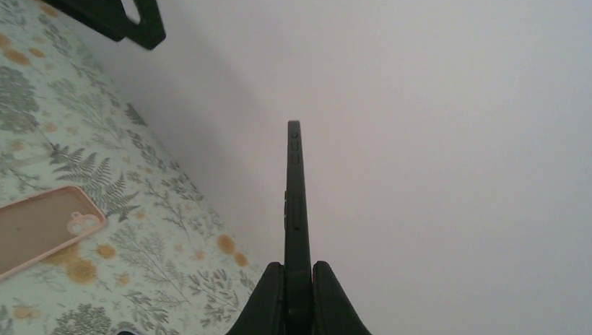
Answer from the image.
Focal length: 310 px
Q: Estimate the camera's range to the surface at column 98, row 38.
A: 60.4 cm.
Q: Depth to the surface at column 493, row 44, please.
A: 38.1 cm.
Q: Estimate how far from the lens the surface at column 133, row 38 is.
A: 17.0 cm.
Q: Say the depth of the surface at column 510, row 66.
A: 38.1 cm.
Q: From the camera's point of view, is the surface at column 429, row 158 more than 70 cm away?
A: No.
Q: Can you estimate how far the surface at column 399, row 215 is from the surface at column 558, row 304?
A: 24.6 cm.
